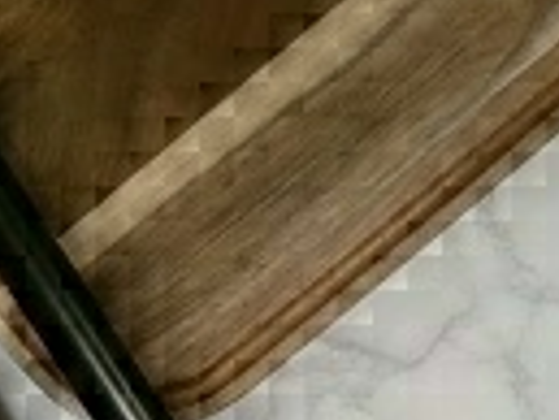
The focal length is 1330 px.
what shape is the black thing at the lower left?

long, straight and rod-like

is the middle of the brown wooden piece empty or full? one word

empty

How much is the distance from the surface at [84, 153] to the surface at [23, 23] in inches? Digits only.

2.1

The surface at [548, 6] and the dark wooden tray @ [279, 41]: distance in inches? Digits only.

3.9

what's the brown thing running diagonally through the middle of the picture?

a wooden tray or board

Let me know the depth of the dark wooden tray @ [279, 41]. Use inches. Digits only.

19.4

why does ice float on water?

Ice is less dense than liquid water because water expands as it freezes.

